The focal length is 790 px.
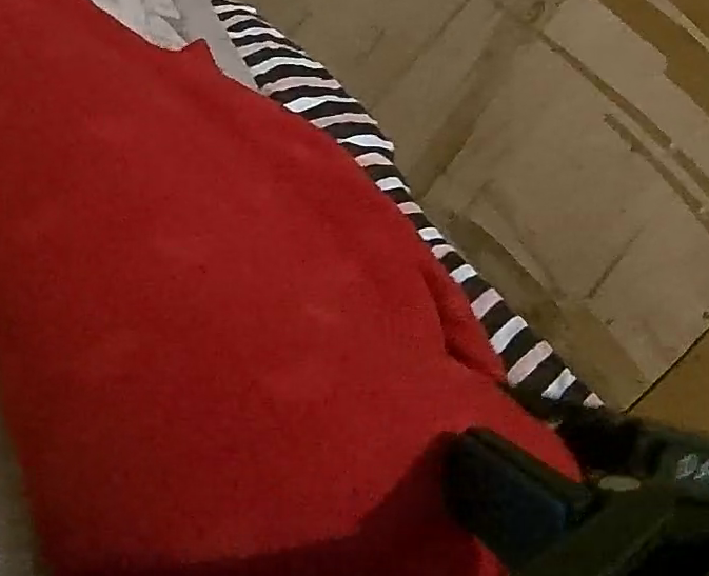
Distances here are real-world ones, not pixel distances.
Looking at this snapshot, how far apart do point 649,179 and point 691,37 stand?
162 millimetres

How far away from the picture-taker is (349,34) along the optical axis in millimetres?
1016

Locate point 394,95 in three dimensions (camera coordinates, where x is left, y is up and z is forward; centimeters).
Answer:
(-5.5, 24.1, 97.0)

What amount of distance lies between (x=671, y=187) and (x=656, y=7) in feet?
0.65

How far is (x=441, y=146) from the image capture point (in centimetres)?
92.8

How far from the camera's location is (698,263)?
751mm

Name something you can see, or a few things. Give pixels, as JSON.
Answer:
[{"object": "small red garment", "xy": [188, 261]}]

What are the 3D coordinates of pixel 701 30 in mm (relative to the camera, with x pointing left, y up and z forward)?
(-385, 266, 753)

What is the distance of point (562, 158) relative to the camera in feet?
2.76

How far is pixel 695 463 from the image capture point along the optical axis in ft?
0.73

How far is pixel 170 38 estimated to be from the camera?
0.49 meters

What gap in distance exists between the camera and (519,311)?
2.818ft

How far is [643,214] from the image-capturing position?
2.582 feet
